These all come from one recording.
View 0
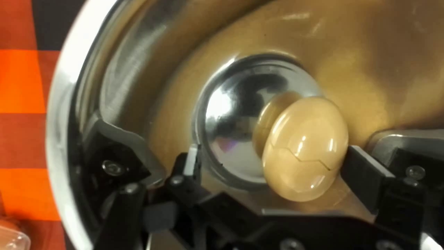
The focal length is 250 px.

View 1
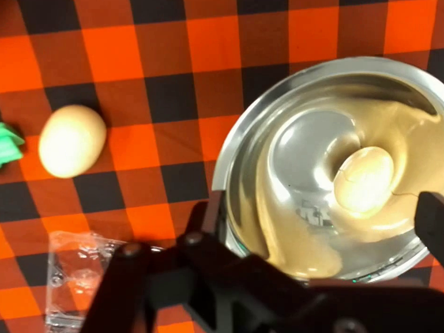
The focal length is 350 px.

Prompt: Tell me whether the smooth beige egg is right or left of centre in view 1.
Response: Left.

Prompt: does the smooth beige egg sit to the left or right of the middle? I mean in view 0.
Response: Right.

